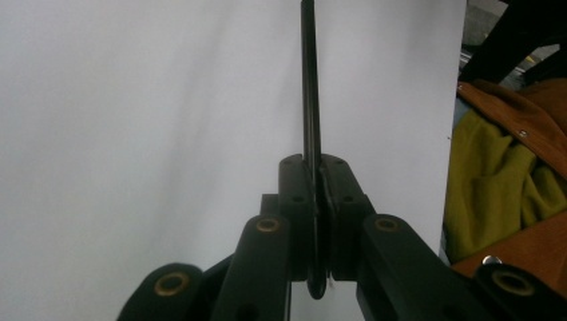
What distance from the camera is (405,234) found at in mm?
68

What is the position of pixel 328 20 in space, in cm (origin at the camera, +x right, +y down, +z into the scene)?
(3.7, -11.6, 24.0)

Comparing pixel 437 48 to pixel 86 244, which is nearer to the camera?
pixel 86 244

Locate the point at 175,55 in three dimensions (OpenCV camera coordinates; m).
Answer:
(-0.074, -0.072, 0.198)

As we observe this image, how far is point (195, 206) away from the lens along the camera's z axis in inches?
6.50

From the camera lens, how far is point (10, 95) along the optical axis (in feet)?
0.546

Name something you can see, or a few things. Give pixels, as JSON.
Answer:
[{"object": "handle", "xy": [309, 80]}]

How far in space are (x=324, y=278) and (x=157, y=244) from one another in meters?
0.102

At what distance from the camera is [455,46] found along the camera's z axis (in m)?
0.260

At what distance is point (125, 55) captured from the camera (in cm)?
19.0

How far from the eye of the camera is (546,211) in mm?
239

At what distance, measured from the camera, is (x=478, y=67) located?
46.3 cm

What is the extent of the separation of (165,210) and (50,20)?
0.493 feet

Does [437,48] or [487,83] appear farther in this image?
[487,83]

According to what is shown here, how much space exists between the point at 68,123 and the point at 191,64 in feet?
0.269

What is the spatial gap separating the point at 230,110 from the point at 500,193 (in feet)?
0.794

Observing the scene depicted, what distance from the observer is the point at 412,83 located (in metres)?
0.233

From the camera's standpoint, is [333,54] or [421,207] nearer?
[421,207]
